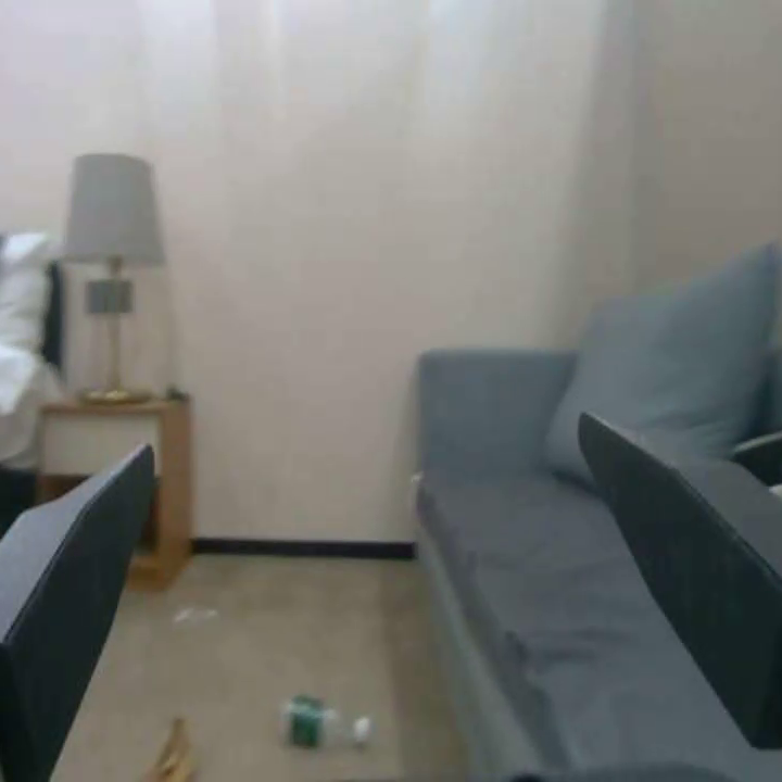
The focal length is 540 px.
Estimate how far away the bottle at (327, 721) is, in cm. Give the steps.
True span ≈ 17.1 cm
Edges: (281, 721), (370, 721)
Span in pixels = 370 − 281 = 89 px
Distance = focal length × true span / span in pixels = 540 × 17.1 / 89 = 103.8 cm
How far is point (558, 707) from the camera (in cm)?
51.1
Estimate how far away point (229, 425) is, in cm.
196.2
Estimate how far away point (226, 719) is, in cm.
109.1
